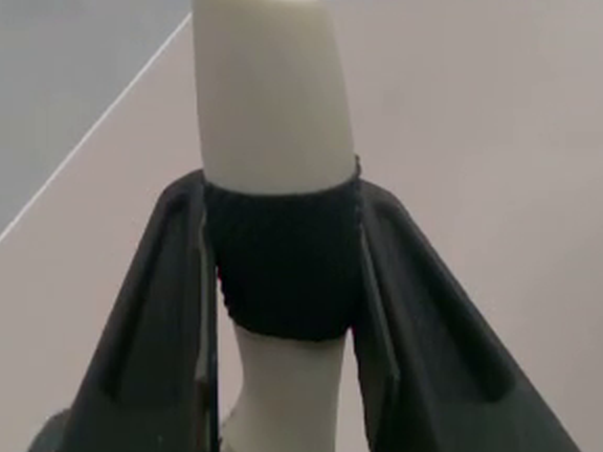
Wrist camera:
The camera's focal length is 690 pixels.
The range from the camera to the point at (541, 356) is 17.8 inches.
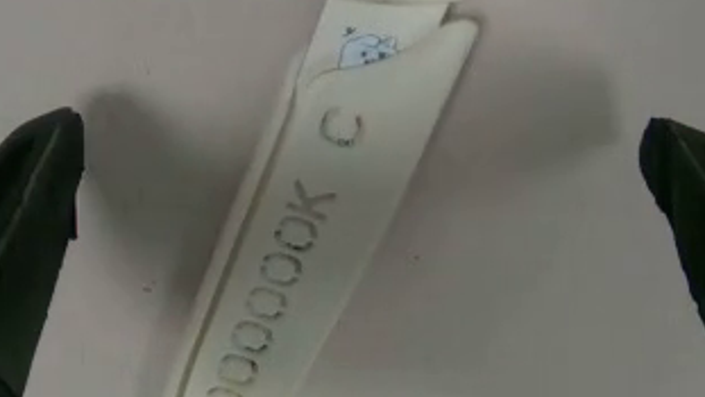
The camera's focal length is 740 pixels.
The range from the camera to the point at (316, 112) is 6.0 inches.
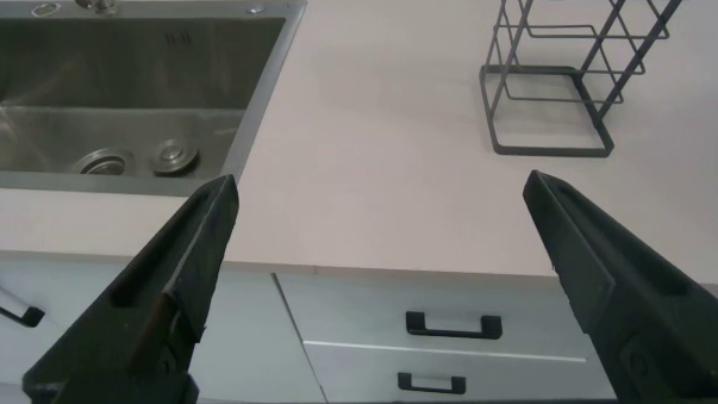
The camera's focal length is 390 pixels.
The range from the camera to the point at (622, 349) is 3.4 inches.
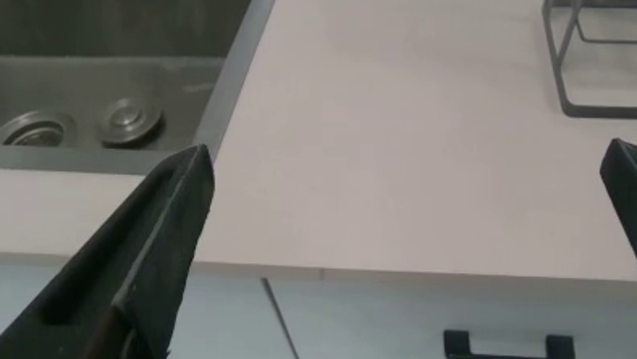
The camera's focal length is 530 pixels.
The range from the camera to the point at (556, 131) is 15.0 inches.
